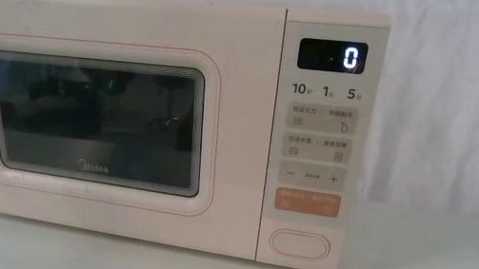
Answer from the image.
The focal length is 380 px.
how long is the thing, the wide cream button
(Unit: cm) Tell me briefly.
The estimate for the length of the wide cream button is 5.7 cm.

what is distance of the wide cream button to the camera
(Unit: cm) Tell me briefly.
The range from the camera to the wide cream button is 36.0 cm.

